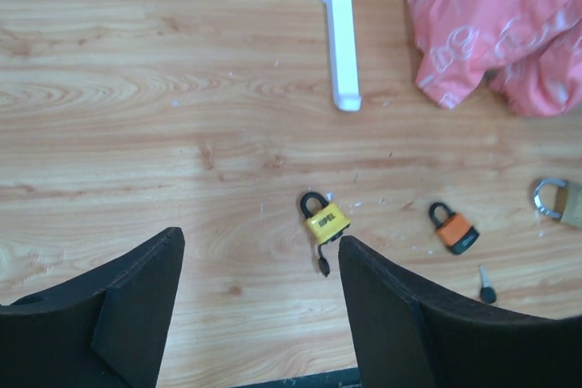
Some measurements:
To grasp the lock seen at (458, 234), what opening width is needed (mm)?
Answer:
44 mm
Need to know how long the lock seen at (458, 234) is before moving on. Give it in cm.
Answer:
7.4 cm
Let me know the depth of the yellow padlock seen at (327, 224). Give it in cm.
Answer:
43.5 cm
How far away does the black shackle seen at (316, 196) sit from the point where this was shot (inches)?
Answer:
17.9 in
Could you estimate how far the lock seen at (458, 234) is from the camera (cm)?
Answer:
47.1 cm
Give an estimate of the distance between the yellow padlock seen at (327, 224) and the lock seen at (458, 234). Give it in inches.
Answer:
7.5 in
